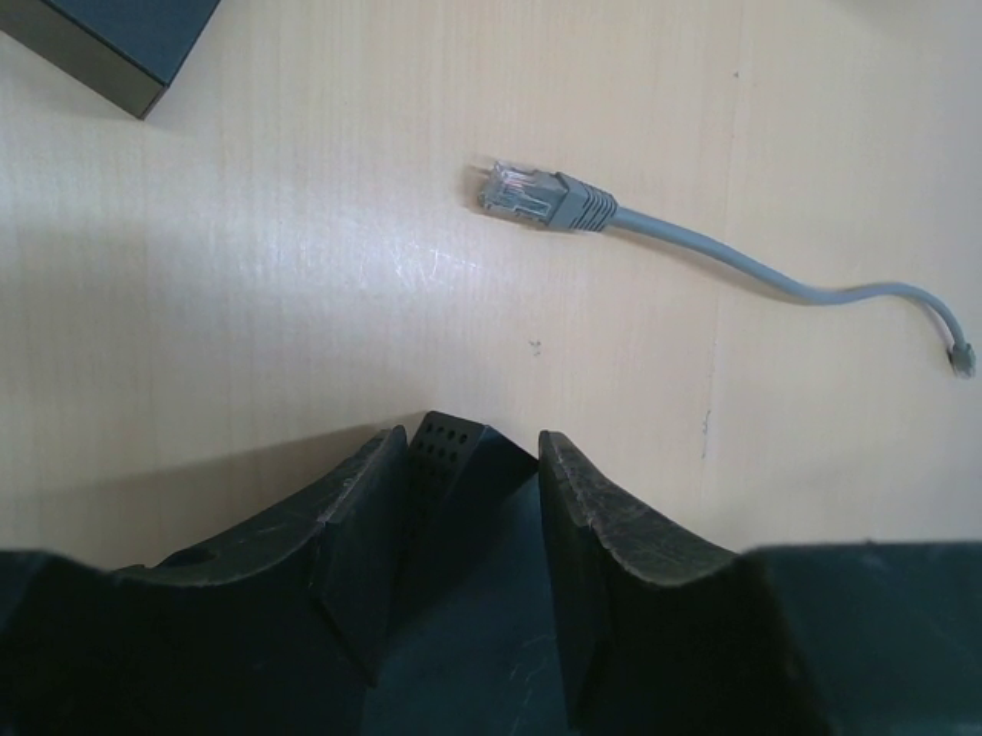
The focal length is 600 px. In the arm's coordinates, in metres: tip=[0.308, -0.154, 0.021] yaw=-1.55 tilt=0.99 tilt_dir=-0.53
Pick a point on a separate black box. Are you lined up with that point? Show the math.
Separate black box: pixel (125, 46)
Where the gripper would land if it went straight down: (471, 441)
Offset right in the image ≈ -0.072 m
Offset up in the image ≈ 0.071 m
Image right, in the arm's axes = (cos(yaw), sin(yaw)) = (cos(-1.55), sin(-1.55)) = (0.021, -1.000)
Image up, in the arm's axes = (-sin(yaw), cos(yaw)) = (1.000, 0.021)
Move = offset right × image right + offset up × image up = -0.072 × (0.021, -1.000) + 0.071 × (1.000, 0.021) = (0.069, 0.073) m
Target = tip + move = (0.308, -0.154) + (0.069, 0.073) = (0.377, -0.081) m
Distance to move = √(0.069² + 0.073²) = 0.100 m
Lined up (within 0.02 m)? 0.100 ≥ 0.02, so no
